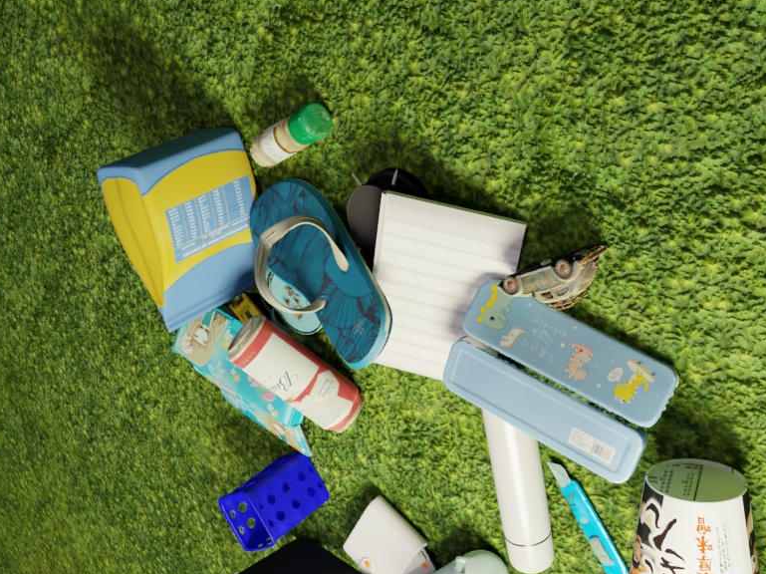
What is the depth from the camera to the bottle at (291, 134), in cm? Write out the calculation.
Edge pixels: (251, 157), (330, 113)
Physical size parallel to the image plane ≈ 10.0 cm
Size in the image = √((330 - 251)² + (157 - 113)²) = 90 px
Focal length ≈ 910 px
Depth = focal length · physical size / size in the image = 910 · 10.0 / 90 = 101.1 cm
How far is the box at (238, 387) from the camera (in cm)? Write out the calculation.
Edge pixels: (177, 330), (310, 455)
Physical size parallel to the image plane ≈ 24.8 cm
Size in the image = √((310 - 177)² + (455 - 330)²) = 183 px
Depth = focal length · physical size / size in the image = 910 · 24.8 / 183 = 123.3 cm
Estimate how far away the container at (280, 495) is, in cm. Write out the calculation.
Edge pixels: (233, 532), (318, 473)
Physical size parallel to the image plane ≈ 14.2 cm
Size in the image = √((318 - 233)² + (532 - 473)²) = 103 px
Depth = focal length · physical size / size in the image = 910 · 14.2 / 103 = 125.5 cm
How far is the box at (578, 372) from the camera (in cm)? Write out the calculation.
Edge pixels: (462, 321), (658, 420)
Physical size parallel to the image plane ≈ 20.8 cm
Size in the image = √((658 - 462)² + (420 - 321)²) = 220 px
Depth = focal length · physical size / size in the image = 910 · 20.8 / 220 = 86.0 cm
